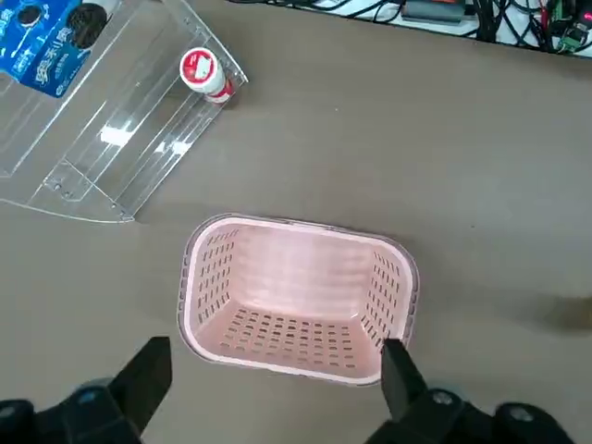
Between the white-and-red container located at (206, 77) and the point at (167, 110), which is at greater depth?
The point at (167, 110).
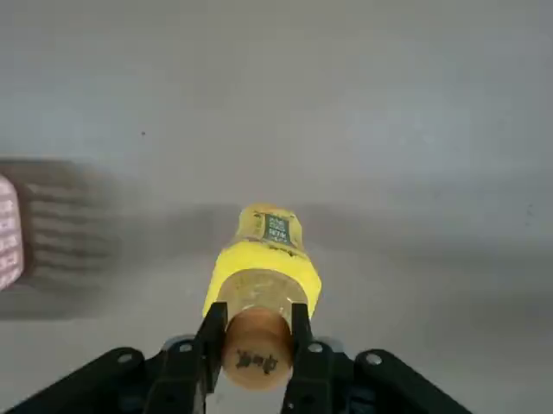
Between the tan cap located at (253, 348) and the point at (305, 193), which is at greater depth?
The point at (305, 193).
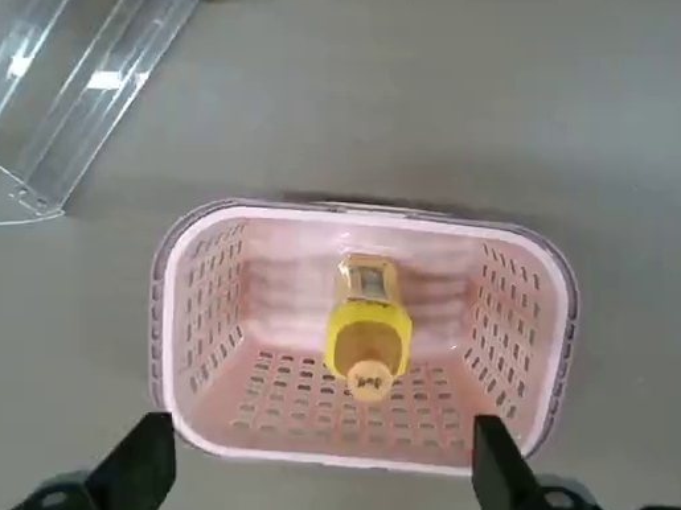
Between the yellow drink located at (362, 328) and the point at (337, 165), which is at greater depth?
The point at (337, 165).
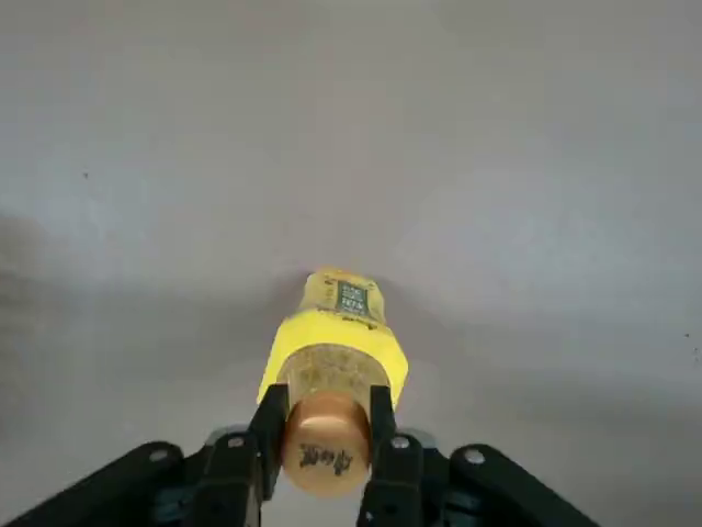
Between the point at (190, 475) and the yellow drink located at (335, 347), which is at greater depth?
The yellow drink located at (335, 347).
